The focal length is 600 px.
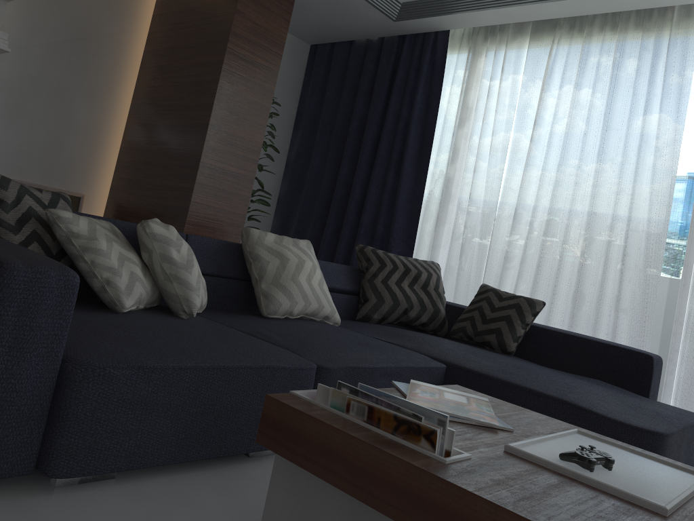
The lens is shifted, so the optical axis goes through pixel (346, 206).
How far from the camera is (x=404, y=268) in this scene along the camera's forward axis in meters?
3.53

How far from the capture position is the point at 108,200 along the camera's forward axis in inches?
173

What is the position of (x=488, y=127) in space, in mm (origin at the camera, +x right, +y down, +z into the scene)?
(1049, -589, 4421)

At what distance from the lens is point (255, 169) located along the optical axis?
13.4ft

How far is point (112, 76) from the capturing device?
14.6ft

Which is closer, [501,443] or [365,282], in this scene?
[501,443]

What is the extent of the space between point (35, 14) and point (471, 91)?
3128 mm

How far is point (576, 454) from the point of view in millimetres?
1187

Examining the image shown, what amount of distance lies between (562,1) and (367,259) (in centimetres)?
210

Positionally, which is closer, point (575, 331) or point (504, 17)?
point (575, 331)

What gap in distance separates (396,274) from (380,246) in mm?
1306

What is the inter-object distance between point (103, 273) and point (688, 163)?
3345 millimetres

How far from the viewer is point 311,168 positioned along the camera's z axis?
539 cm

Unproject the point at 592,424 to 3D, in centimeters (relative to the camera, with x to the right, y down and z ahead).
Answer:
(89, 79, 219)

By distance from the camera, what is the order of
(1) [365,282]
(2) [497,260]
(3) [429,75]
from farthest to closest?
1. (3) [429,75]
2. (2) [497,260]
3. (1) [365,282]

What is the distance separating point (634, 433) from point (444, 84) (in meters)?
3.19

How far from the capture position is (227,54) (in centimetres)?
381

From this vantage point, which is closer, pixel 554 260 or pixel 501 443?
pixel 501 443

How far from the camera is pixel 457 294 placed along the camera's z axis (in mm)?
4286

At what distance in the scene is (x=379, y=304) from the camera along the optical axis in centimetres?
335

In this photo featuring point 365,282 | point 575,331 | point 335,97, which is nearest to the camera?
point 365,282

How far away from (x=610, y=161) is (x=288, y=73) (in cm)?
299

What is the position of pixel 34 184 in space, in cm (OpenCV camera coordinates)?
(-215, -16, 411)
